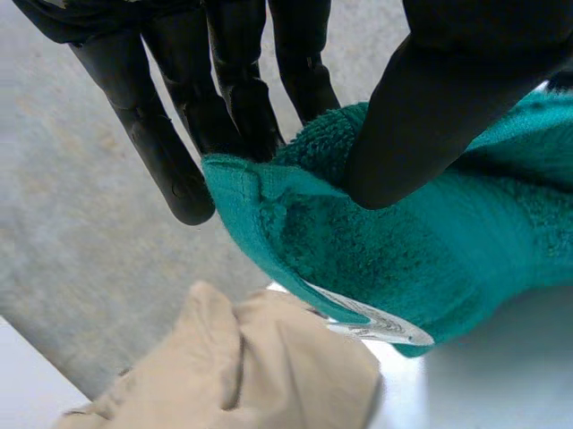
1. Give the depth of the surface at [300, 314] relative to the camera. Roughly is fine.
39 cm or so.
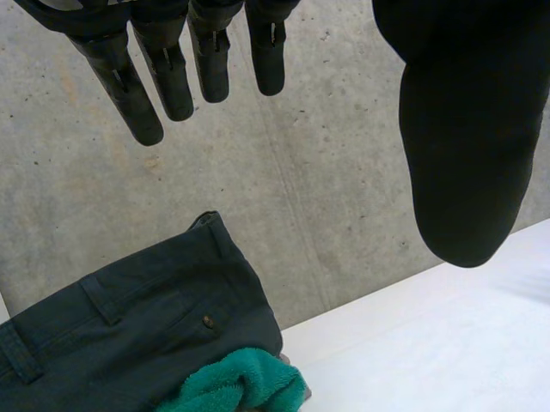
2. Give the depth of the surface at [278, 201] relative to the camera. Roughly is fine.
71 cm or so.
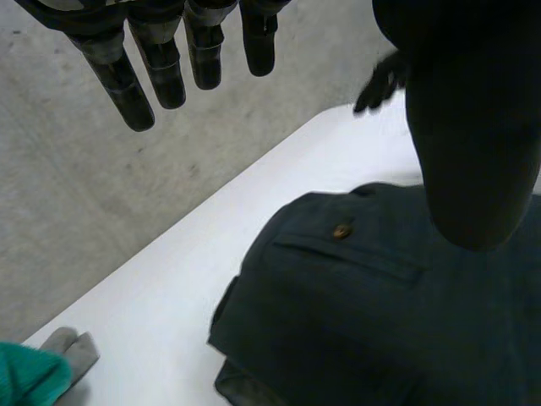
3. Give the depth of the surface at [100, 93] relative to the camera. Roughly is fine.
62 cm or so.
